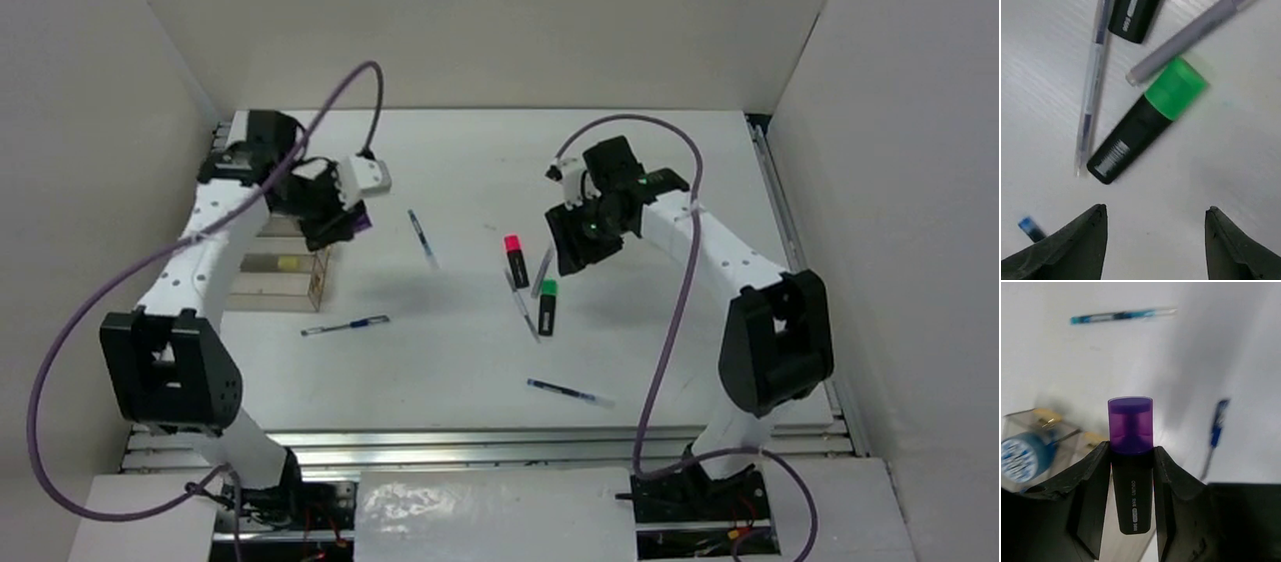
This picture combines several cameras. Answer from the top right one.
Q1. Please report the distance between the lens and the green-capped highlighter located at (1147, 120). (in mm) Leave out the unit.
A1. 237

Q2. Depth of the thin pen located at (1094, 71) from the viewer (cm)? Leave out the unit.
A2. 24.5

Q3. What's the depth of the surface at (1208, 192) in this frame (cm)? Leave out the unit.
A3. 25.5

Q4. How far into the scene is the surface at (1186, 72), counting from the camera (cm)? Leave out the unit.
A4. 22.1

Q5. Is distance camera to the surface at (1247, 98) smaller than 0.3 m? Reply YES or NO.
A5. YES

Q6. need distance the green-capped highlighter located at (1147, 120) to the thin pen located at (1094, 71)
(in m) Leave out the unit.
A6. 0.049

